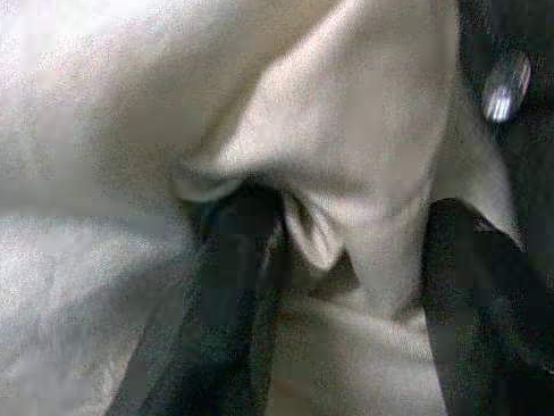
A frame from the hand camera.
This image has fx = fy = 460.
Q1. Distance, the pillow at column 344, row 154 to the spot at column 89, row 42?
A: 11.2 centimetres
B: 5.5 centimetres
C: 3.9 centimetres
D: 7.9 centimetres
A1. C

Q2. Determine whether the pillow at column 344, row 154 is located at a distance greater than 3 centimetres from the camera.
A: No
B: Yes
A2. B

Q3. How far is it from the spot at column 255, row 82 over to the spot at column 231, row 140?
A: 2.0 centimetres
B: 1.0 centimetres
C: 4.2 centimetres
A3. B

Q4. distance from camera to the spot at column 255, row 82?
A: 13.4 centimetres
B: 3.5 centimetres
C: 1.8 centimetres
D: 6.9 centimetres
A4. D

